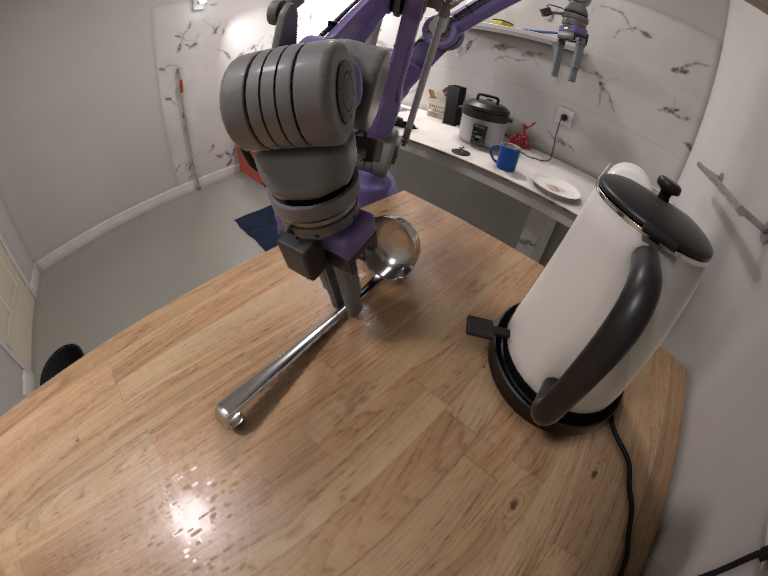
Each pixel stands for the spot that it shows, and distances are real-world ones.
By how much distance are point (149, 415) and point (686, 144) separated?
1.80m

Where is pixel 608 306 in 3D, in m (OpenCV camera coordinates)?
(0.166, 0.014, 0.194)

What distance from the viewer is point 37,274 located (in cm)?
147.0

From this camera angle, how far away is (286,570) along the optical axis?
169 mm

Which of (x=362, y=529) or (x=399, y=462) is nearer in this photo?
(x=362, y=529)

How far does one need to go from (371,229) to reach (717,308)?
56.4cm

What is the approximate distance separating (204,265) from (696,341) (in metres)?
2.16

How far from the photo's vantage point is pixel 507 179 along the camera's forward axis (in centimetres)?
101.5

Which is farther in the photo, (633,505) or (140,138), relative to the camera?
(140,138)

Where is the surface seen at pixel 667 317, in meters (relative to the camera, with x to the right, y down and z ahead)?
(0.216, 0.022, 0.173)

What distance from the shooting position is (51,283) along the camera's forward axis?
1469 mm

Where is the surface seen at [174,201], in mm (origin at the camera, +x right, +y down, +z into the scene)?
(-1851, -764, 2308)

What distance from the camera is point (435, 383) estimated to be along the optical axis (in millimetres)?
310

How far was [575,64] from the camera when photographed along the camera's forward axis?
0.52m

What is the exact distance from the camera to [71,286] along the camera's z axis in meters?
1.48

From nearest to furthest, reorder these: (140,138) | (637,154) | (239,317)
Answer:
(239,317) → (637,154) → (140,138)

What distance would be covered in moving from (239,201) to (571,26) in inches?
96.46

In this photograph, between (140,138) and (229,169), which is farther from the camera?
(229,169)

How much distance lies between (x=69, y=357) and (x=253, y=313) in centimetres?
170.7

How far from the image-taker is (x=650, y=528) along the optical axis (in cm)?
17.6

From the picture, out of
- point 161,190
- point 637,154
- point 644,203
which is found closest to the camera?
point 644,203

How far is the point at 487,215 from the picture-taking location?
180.5 centimetres

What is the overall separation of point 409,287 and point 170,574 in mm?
415
